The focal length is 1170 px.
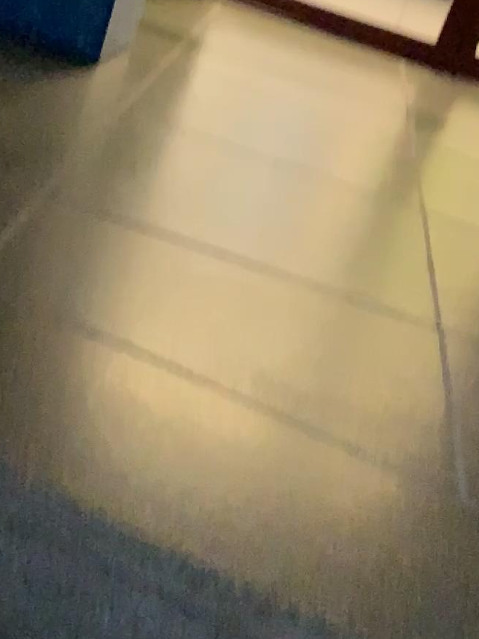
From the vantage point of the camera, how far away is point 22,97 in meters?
2.51

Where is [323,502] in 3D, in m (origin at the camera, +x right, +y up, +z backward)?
(0.10, -0.22, -1.41)

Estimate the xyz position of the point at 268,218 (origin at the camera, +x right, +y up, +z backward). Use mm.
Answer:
(56, 198, -2271)

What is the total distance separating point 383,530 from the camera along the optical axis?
1.40 meters

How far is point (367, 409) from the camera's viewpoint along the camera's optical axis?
1671mm

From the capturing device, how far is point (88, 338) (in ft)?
5.22

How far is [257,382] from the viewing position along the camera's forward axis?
1635 mm

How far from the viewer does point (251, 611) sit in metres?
1.22

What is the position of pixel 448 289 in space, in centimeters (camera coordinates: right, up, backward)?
(40, 6, -225)

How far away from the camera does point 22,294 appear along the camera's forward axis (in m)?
1.65

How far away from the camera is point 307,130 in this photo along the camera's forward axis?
2992mm

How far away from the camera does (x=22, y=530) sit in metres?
1.30
